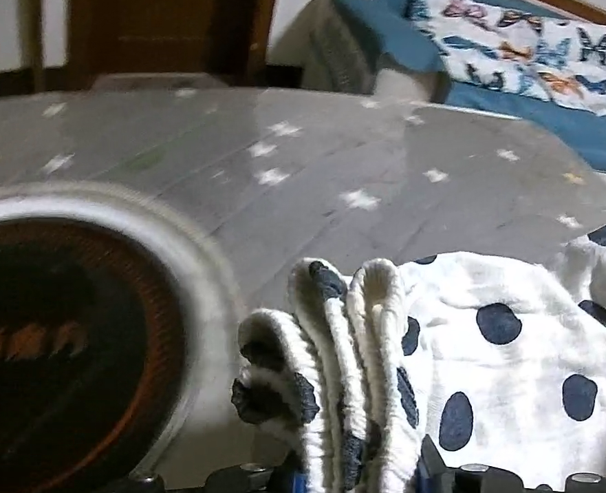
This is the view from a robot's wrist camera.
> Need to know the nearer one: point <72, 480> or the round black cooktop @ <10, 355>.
The closer one is point <72, 480>.
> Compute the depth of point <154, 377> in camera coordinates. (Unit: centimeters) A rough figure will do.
25 cm from the camera.
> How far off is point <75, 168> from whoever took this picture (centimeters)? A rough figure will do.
Looks like 38 cm.
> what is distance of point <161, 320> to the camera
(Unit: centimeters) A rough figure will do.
That's 28 cm.
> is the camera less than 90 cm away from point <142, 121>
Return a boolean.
True
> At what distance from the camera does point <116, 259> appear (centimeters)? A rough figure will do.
Point <116, 259> sits about 31 cm away.
